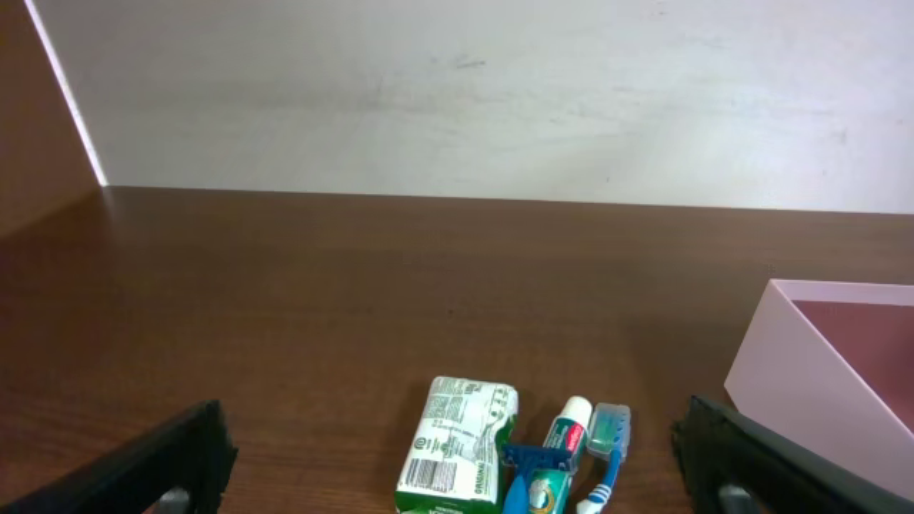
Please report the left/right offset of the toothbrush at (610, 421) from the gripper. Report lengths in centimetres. 9.5 cm right, approximately.
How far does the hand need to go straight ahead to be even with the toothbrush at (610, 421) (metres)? About 0.141 m, forward only.
